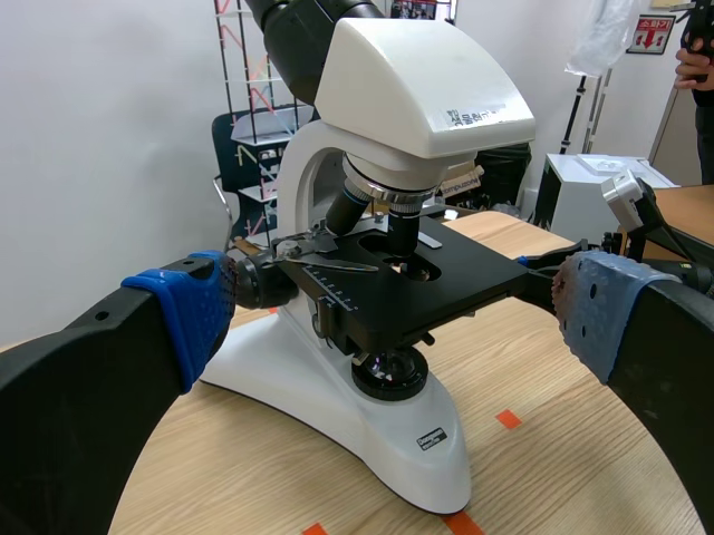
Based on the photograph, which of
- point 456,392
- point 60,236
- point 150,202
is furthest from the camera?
point 150,202

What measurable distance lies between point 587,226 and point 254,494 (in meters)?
1.860

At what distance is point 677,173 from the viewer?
2516 millimetres

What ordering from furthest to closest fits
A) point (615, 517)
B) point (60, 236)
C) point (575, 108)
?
point (575, 108) > point (60, 236) > point (615, 517)

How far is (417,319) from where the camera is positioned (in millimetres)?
258

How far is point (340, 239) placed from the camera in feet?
1.126

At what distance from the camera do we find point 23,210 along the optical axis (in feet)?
3.581

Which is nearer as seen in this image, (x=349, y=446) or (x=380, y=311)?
(x=380, y=311)

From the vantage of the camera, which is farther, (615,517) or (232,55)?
(232,55)

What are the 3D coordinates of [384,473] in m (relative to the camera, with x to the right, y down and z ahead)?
(0.018, 0.153, 0.337)

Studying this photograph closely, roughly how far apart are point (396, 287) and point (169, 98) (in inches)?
46.76

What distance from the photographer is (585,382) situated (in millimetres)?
476

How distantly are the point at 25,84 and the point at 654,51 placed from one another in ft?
9.238

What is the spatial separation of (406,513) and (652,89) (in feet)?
9.769

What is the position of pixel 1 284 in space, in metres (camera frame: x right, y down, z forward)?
(-0.927, 0.024, 1.120)

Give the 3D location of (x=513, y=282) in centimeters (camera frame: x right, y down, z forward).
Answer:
(10.6, 0.5, 30.3)

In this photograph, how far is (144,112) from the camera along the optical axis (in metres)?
1.183

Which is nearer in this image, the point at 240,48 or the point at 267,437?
the point at 267,437

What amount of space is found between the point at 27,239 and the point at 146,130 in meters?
0.416

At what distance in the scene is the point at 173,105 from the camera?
122.2 centimetres

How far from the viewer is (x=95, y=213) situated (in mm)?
1200

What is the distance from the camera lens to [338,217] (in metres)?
0.336

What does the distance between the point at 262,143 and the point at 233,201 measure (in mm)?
242
